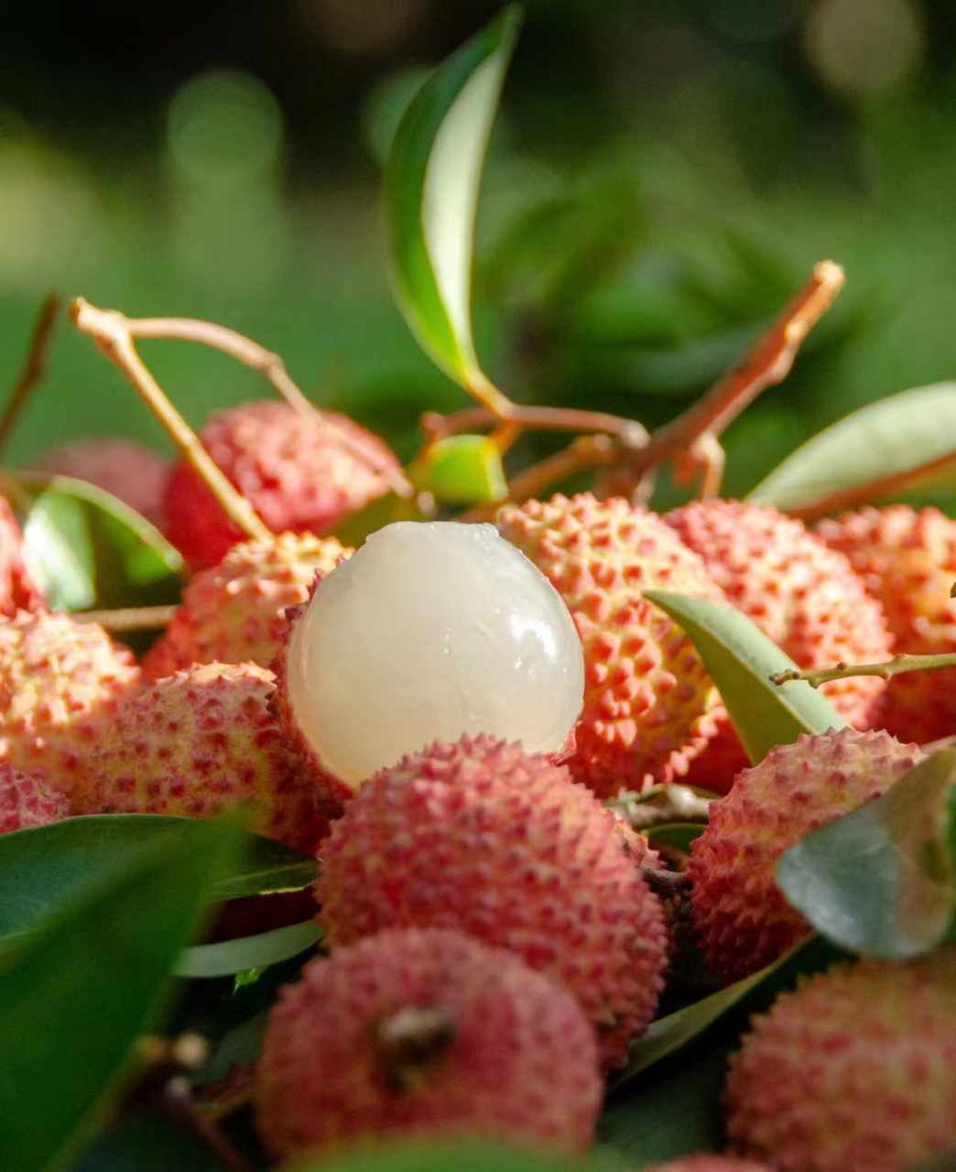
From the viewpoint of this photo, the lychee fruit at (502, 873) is 19 centimetres away.
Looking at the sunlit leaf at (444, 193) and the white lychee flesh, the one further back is the sunlit leaf.
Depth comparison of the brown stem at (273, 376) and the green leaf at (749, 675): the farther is the brown stem.
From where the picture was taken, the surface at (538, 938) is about 19 centimetres away.
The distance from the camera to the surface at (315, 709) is 21 centimetres.
